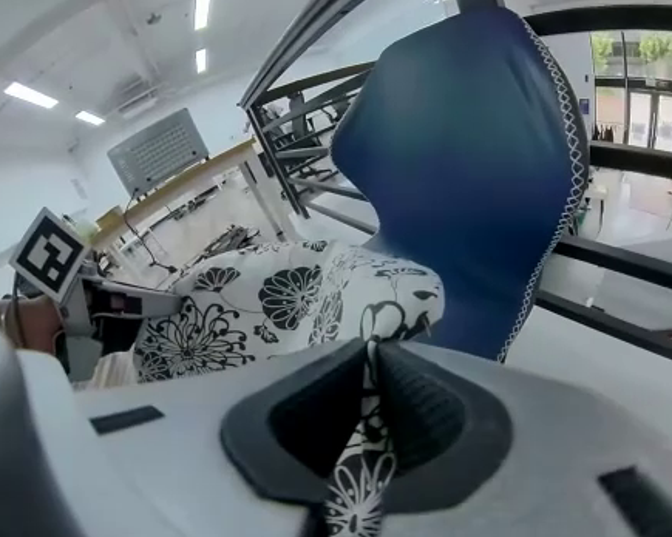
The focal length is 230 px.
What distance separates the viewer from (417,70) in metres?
0.25

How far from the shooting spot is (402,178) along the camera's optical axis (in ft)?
1.20

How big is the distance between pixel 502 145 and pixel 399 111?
183 millimetres

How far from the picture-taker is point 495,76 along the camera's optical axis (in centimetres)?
16.8

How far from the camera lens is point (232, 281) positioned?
326 mm

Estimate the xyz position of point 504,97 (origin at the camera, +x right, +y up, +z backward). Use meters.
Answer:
(0.182, 0.182, -0.171)

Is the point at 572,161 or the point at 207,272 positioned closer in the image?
the point at 572,161

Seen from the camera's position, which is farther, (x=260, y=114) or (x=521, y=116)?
(x=260, y=114)

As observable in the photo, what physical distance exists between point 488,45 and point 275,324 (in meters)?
0.46

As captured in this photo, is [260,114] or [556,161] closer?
[556,161]

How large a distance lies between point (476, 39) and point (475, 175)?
179 mm

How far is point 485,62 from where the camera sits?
17.0 cm

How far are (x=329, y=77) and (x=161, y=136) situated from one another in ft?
3.83

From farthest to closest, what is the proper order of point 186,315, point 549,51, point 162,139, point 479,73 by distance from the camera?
point 162,139
point 186,315
point 479,73
point 549,51

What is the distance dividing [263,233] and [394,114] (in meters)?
1.93

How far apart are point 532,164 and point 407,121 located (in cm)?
20.3

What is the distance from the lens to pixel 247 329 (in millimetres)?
321

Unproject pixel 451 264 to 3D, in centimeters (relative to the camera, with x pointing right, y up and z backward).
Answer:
(19.8, 0.2, -37.2)

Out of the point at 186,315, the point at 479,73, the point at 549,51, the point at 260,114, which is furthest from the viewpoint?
the point at 260,114

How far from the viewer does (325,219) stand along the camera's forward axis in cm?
154.1

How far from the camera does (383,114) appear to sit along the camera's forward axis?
33.7 centimetres

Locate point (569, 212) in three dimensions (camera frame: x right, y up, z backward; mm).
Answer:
(244, 49, -169)

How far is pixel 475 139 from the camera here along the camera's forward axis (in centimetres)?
22.5
